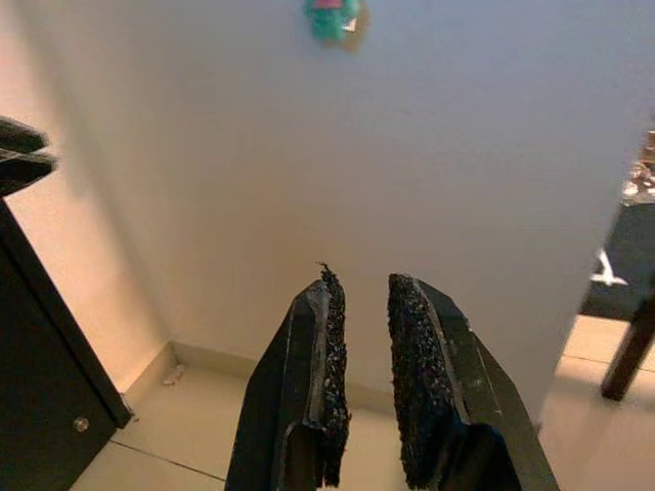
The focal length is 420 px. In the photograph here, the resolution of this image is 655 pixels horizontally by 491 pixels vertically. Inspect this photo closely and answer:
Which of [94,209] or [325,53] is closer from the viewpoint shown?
[325,53]

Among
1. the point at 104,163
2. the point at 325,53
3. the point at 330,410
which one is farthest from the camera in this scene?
the point at 104,163

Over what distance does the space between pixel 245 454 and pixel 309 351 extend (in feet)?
0.07

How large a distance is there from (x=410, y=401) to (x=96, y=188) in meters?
0.88

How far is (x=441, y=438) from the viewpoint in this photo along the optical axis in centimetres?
6.9

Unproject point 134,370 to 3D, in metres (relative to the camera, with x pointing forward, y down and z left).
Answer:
(1.005, 0.316, 0.470)

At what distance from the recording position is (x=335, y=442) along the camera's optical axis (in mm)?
67

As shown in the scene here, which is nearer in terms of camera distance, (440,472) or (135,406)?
(440,472)

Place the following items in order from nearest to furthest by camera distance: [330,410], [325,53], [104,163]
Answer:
[330,410], [325,53], [104,163]

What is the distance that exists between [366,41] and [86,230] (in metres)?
0.65

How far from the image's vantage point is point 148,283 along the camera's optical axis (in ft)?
2.96

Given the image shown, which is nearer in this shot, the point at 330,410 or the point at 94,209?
the point at 330,410

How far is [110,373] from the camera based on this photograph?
94.6 centimetres

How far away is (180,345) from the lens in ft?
3.25

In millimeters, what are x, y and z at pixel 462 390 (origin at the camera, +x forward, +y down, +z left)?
(69, 25, -22)

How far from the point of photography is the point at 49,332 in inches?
30.43

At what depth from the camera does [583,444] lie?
83.6cm

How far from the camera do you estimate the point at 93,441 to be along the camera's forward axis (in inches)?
34.69

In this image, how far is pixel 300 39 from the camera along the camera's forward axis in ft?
1.75

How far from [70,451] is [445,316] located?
1.01 meters

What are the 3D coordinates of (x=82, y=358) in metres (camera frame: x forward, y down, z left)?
(0.835, 0.238, 0.496)

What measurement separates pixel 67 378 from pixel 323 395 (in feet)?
3.07

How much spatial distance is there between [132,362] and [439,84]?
0.91 metres
